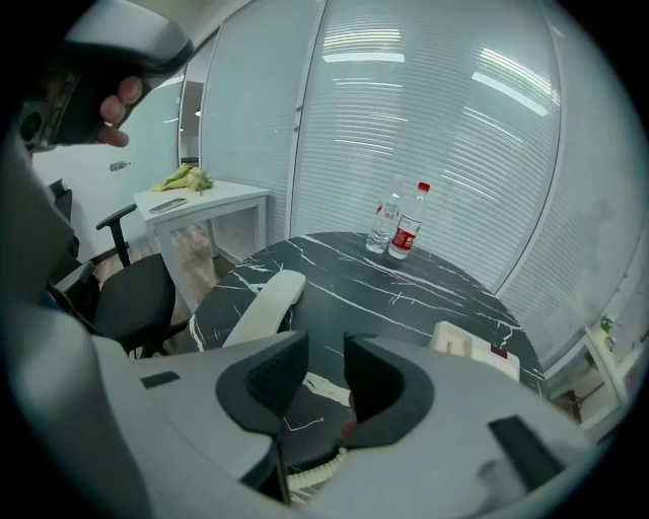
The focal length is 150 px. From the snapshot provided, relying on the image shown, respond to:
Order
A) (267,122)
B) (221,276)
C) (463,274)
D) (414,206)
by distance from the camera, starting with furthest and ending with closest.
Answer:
(221,276) → (267,122) → (463,274) → (414,206)

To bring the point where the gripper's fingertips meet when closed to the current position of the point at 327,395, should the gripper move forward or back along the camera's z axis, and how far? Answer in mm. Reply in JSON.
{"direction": "forward", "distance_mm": 27}

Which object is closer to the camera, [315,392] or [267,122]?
[315,392]

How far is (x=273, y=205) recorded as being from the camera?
830 millimetres

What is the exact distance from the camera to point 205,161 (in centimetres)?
98.7

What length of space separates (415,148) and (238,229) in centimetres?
118.1

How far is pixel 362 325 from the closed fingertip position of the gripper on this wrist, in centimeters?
14.5

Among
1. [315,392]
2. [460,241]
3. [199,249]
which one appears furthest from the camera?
[199,249]

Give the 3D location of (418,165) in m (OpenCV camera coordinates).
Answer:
(0.341, -0.335, 0.462)

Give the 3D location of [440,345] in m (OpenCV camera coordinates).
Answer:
(0.136, 0.105, 0.140)

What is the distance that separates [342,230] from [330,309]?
52.6 centimetres

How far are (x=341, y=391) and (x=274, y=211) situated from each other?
34.57 inches

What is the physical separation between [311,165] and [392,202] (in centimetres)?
46.7

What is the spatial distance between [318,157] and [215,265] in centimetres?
134.5

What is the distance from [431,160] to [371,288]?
51.9cm

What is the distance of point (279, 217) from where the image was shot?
0.844 metres

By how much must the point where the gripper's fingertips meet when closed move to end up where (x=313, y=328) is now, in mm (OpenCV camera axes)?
(-10, 51, 100)

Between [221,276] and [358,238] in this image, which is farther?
[221,276]

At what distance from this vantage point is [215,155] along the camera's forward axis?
89.7 cm

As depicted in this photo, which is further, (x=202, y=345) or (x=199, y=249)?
(x=199, y=249)

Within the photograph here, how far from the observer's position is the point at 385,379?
2.53 inches

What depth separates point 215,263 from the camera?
4.334 ft

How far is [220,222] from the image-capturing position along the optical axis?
115.8 centimetres

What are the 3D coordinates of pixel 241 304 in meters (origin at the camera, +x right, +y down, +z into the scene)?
(-0.130, 0.075, 0.215)

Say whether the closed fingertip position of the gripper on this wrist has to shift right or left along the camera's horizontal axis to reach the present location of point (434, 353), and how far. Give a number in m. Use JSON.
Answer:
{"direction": "right", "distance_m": 0.068}

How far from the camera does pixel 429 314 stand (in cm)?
26.0

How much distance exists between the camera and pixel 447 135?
36.2cm
